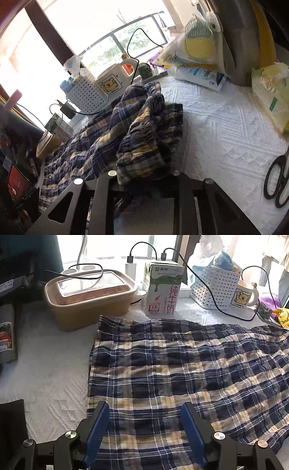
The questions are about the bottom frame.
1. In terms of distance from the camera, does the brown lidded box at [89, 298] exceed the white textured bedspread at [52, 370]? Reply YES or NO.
YES
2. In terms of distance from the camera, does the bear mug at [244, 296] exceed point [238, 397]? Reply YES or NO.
YES
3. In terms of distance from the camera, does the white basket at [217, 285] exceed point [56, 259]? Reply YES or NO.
YES
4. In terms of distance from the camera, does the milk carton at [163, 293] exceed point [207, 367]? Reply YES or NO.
YES
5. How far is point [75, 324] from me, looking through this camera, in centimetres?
The camera is 23.5 centimetres from point [75, 324].
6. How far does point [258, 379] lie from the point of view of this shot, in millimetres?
The camera is 185 millimetres from point [258, 379].
